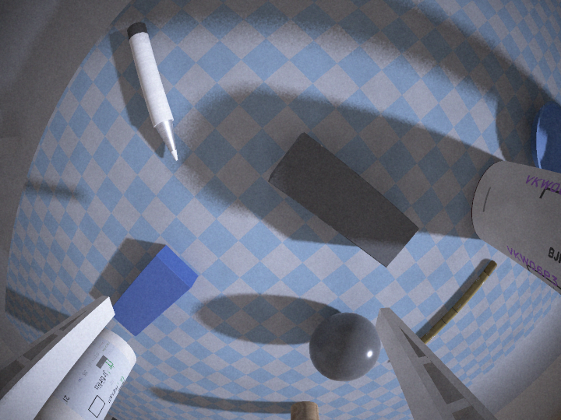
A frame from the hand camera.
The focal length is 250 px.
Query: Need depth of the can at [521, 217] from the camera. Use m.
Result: Around 0.108 m
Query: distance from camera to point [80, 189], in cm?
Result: Around 16.9 cm
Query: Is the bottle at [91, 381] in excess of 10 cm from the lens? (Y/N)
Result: Y
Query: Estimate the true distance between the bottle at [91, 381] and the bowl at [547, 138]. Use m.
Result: Around 0.505 m
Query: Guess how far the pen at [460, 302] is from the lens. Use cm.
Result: Around 18.7 cm
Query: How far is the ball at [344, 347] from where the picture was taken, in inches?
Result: Around 5.8 in
